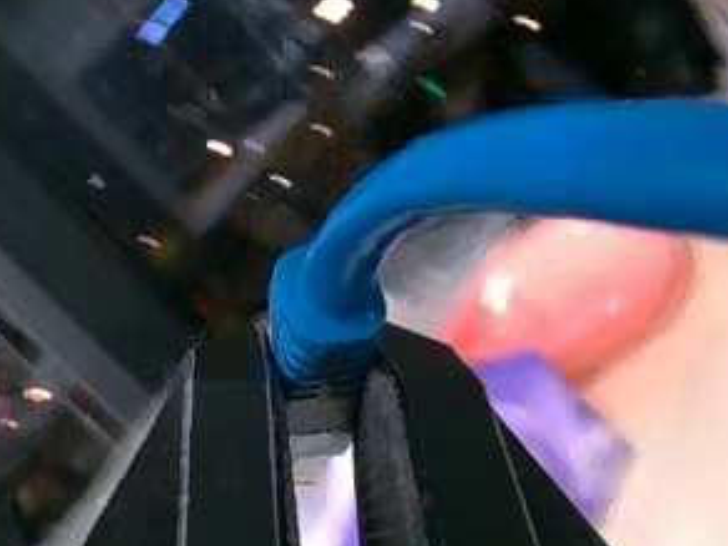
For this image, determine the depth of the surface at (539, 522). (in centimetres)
It's 7.1 cm away.
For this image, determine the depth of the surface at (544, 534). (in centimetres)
It's 7.0 cm away.
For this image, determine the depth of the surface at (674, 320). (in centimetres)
It's 47.8 cm away.
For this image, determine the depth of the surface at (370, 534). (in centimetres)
It's 8.0 cm away.
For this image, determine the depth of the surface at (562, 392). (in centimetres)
It's 41.2 cm away.
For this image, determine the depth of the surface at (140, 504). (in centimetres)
It's 6.7 cm away.
